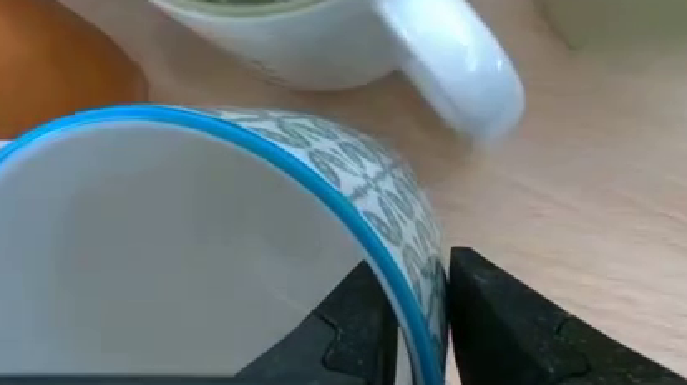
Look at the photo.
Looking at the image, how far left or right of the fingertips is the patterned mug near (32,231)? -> 2.9 inches left, approximately.
